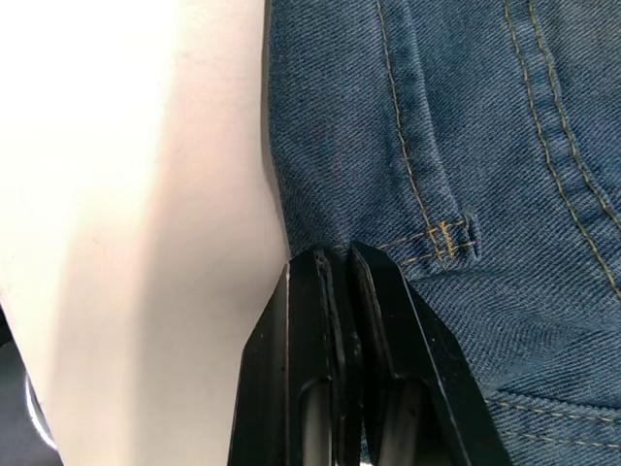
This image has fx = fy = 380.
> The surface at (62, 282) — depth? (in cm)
about 10.5 centimetres
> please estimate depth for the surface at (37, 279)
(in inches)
about 4.1 inches
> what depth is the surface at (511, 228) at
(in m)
about 0.094 metres
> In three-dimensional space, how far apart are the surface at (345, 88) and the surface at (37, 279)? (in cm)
about 9.9 centimetres
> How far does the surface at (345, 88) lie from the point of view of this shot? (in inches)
about 3.8 inches
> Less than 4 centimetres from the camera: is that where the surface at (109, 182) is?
no
